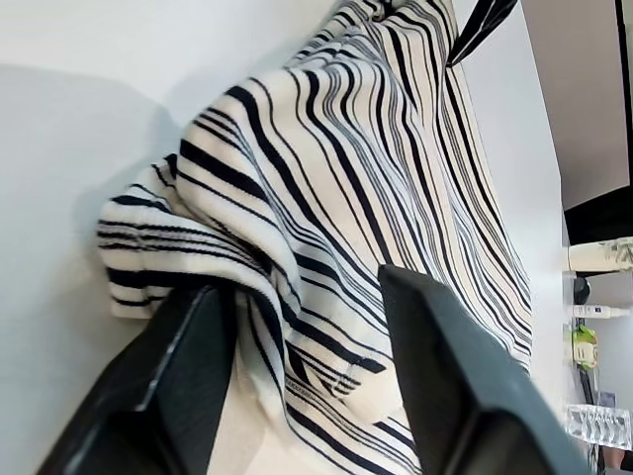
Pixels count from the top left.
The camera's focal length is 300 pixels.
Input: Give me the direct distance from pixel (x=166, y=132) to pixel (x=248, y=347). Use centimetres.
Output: 6.5cm.
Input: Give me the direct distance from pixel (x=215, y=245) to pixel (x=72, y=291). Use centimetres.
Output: 3.4cm.
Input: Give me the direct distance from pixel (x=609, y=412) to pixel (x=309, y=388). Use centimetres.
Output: 82.8cm.
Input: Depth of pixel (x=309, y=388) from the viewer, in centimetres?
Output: 10.6cm.
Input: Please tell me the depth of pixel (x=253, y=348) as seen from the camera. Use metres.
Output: 0.085m.
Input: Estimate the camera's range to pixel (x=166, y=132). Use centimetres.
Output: 8.4cm.
